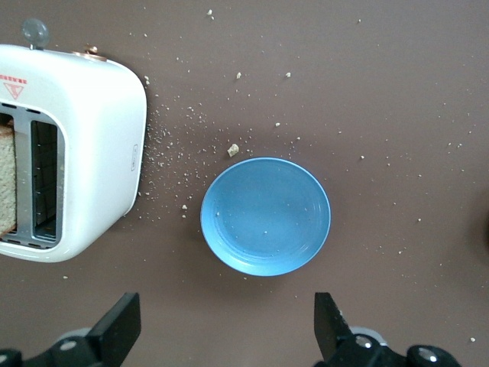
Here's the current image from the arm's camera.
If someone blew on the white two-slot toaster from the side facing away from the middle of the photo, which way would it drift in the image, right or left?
right

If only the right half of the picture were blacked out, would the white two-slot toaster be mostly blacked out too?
no

